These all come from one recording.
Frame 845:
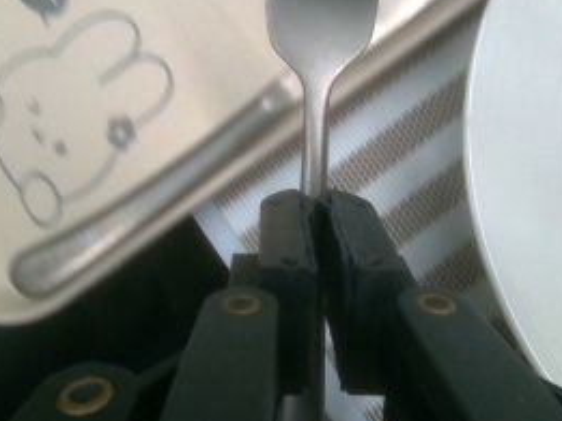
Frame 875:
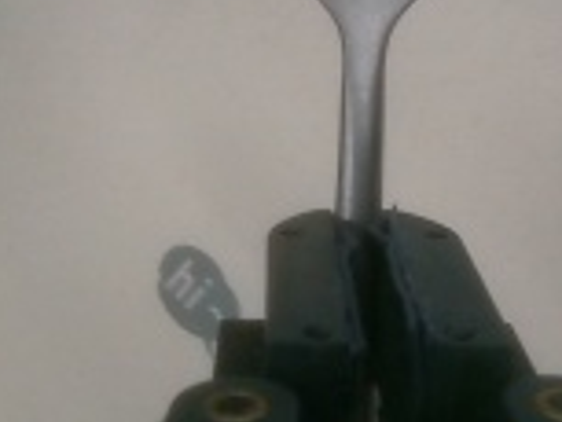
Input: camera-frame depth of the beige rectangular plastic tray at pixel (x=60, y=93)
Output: Somewhere near 261mm.
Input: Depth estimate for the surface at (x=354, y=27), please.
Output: The surface at (x=354, y=27) sits about 115mm away.
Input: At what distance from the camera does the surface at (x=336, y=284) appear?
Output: It's 86mm away.
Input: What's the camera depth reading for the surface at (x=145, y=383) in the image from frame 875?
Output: Somewhere near 216mm.
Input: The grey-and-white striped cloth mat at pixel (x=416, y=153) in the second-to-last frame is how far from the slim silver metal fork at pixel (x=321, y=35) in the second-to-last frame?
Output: ~59mm
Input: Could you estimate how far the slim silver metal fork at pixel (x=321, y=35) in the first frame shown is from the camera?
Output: Its depth is about 113mm.
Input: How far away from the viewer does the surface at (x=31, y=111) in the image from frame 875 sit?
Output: About 262mm.
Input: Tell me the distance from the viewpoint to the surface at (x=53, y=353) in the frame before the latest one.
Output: Estimated at 160mm.
